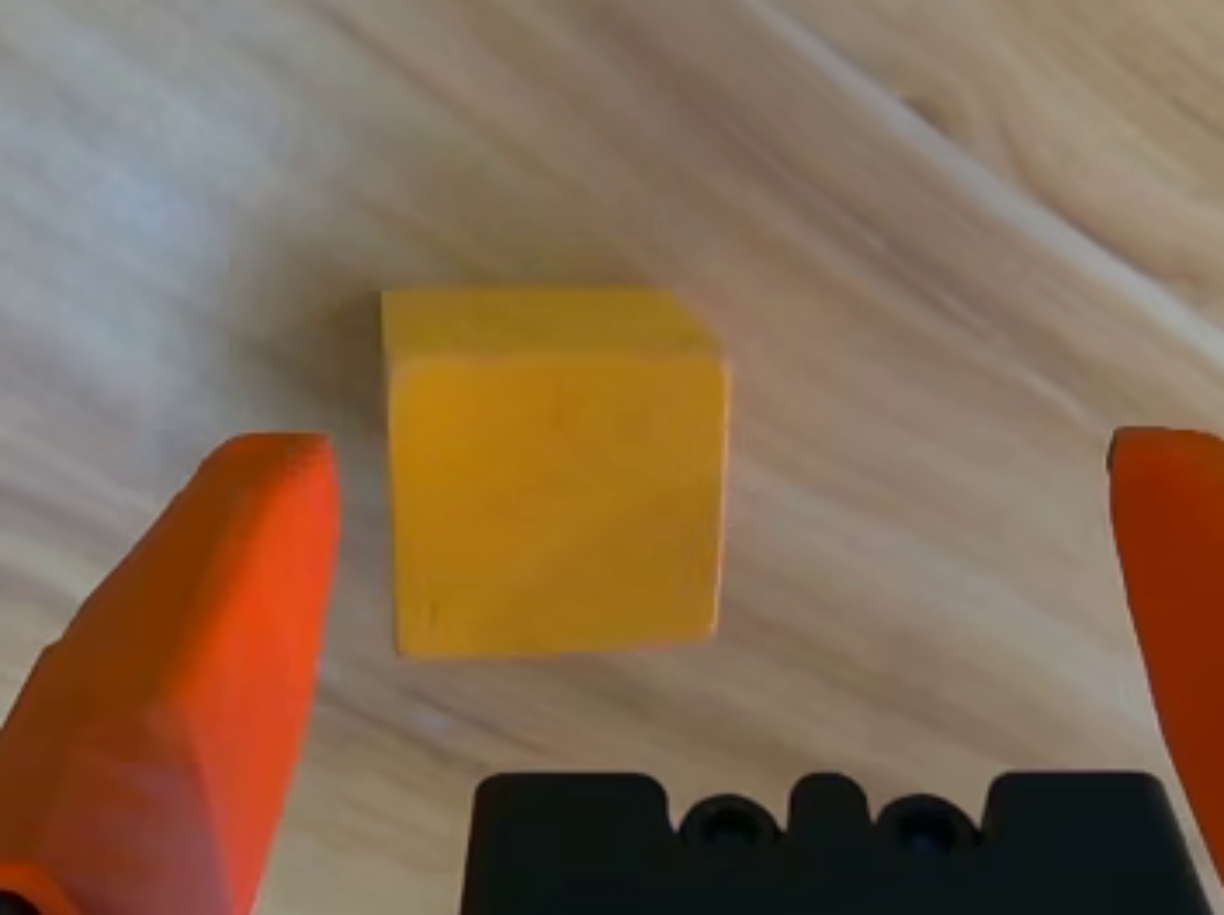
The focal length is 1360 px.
Query: Find the distance between the yellow cube at pixel column 553, row 466 and the camera. I need it in cm. Round it.
Result: The yellow cube at pixel column 553, row 466 sits about 16 centimeters away.
Query: Any idea how wide the yellow cube at pixel column 553, row 466 is (cm)? Round it.
Result: Close to 4 centimeters.
